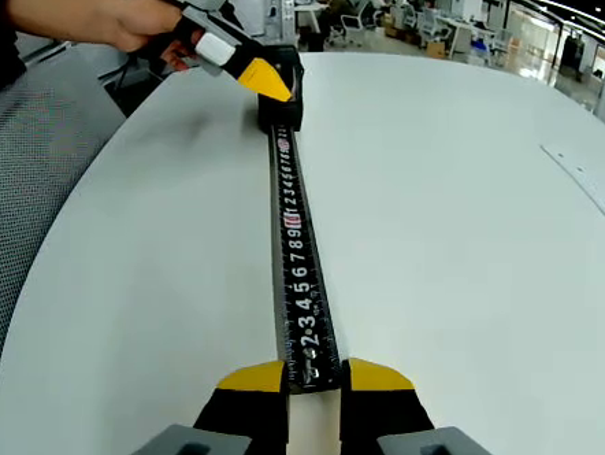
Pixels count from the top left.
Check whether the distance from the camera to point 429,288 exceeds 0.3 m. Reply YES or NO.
NO

